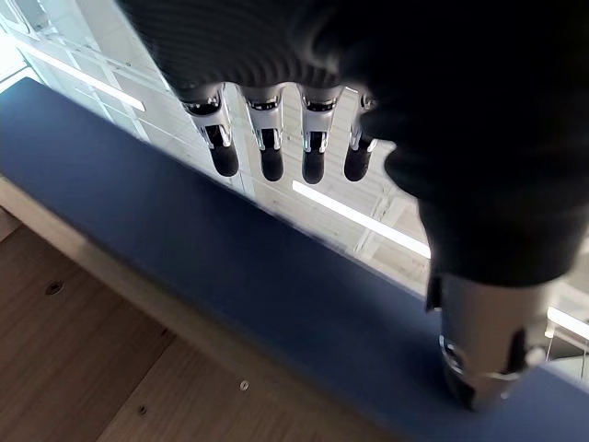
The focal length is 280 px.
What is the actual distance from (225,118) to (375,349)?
0.388 feet

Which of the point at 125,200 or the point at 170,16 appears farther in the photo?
the point at 125,200

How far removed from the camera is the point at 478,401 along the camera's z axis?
10.3 cm

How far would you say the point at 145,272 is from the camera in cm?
13.2

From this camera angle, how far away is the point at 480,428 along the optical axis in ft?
0.347

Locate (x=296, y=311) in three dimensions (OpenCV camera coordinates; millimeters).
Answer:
(-3, 37, 123)

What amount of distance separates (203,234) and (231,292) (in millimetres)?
31

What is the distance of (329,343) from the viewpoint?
0.119 meters

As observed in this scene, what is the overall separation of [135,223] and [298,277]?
83 millimetres

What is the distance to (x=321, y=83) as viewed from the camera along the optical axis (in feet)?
0.267

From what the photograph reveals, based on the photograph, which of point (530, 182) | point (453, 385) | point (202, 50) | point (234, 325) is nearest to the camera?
point (530, 182)

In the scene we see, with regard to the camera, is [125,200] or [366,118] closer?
[366,118]

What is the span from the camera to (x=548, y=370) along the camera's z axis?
12.9cm

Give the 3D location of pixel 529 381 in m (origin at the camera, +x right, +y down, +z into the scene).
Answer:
(0.098, 0.066, 0.120)

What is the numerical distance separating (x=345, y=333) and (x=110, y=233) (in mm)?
118

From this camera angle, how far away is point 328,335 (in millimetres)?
120

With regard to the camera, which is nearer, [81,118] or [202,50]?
[202,50]

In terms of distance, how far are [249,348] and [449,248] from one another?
0.096 m

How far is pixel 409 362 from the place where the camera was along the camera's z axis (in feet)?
0.393

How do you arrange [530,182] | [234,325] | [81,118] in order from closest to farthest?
[530,182], [234,325], [81,118]

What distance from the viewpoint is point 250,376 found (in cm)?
13.0

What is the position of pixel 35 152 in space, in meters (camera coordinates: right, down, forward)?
(-0.144, -0.041, 0.149)

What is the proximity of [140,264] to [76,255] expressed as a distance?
0.133ft
